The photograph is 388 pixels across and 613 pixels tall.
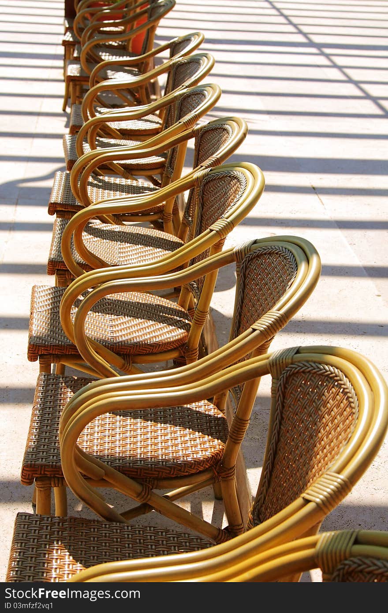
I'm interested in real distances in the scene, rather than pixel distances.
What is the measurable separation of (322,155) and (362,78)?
2.18 meters

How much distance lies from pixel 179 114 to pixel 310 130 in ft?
8.28

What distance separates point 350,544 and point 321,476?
5.8 inches

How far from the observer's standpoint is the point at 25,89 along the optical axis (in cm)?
556

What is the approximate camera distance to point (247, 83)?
19.9 ft

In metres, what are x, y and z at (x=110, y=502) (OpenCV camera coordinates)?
(-0.24, 0.55, 2.04)

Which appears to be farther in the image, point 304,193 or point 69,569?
point 304,193

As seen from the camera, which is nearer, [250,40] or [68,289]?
[68,289]

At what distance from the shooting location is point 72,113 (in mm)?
3656

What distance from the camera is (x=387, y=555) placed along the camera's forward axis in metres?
0.86

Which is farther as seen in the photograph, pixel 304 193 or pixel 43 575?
pixel 304 193

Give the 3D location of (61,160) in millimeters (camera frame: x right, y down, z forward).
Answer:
(-800, -885, 4410)

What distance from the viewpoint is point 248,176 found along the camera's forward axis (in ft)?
6.29

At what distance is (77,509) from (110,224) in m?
1.04

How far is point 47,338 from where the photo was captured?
196 cm

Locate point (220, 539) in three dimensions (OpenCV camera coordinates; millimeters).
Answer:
(59, 525, 1643)

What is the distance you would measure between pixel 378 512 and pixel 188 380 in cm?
87

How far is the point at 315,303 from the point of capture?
10.0 feet

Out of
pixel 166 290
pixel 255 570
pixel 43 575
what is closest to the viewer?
pixel 255 570

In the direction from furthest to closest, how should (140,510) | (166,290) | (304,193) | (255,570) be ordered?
(304,193) → (166,290) → (140,510) → (255,570)

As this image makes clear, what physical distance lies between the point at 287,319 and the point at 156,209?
4.77ft

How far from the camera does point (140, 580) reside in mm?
1114

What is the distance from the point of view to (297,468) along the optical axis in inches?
47.1
